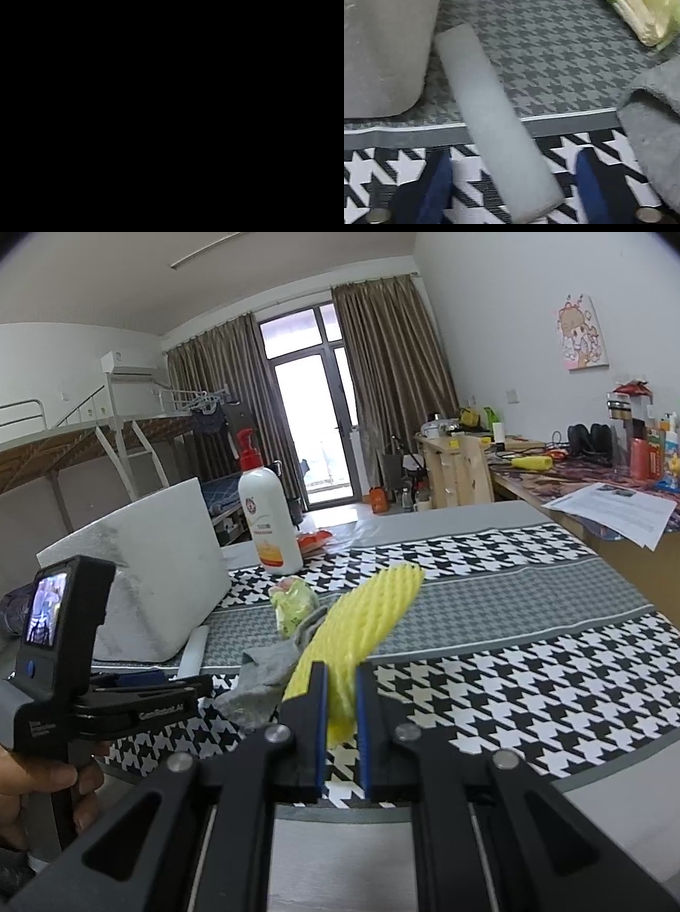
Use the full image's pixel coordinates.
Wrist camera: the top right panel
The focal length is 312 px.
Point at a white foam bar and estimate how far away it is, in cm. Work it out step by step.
Position in the image: (505, 122)
Edges: (469, 136), (515, 112)
Apparent span = sqrt((515 - 469)^2 + (136 - 112)^2) = 52 px
Real span ≈ 2.2 cm
Distance from the camera = focal length * real span / apparent span = 312 * 2.2 / 52 = 13.2 cm
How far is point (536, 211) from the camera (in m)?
0.112
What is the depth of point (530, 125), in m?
0.142
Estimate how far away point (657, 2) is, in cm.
15.9
